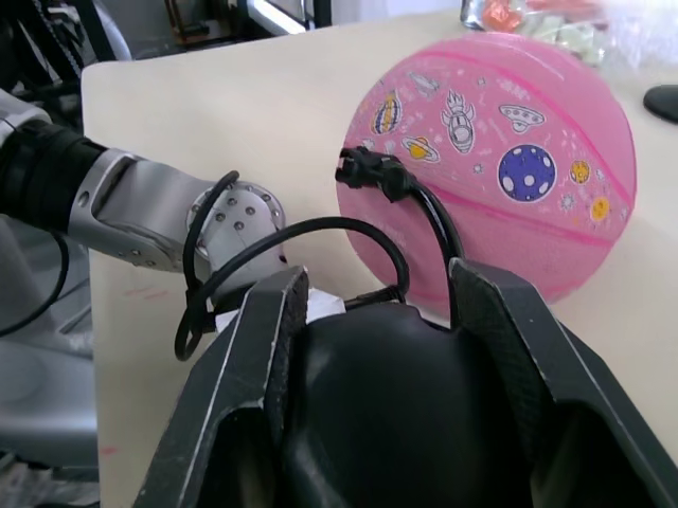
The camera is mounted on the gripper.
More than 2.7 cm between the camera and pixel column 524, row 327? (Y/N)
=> Y
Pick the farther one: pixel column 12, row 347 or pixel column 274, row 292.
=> Of pixel column 12, row 347 and pixel column 274, row 292, the more remote from the camera is pixel column 12, row 347.
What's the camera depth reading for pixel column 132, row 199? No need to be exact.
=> The z-distance from the camera to pixel column 132, row 199 is 24 cm.
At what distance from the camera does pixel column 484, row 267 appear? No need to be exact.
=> Along the camera's viewing axis, pixel column 484, row 267 is 9 cm out.
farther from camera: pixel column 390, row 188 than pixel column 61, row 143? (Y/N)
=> N
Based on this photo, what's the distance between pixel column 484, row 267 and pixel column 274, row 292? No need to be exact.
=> Going straight from pixel column 484, row 267 to pixel column 274, row 292 covers 4 cm.
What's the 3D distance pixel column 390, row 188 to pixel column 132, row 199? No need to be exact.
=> The real-world distance between pixel column 390, row 188 and pixel column 132, row 199 is approximately 15 cm.
